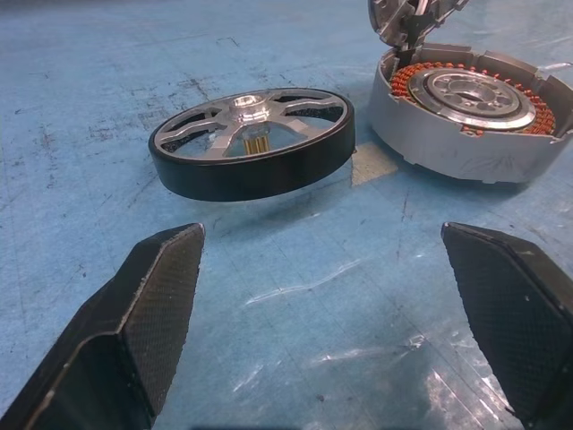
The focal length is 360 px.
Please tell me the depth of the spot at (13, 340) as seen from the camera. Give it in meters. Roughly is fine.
0.10 m
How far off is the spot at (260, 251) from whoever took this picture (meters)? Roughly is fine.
0.13 m
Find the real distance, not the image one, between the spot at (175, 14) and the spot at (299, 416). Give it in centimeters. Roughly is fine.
33 cm
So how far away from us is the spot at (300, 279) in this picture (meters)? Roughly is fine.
0.12 m
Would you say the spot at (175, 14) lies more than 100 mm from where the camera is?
Yes
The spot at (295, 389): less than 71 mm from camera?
No
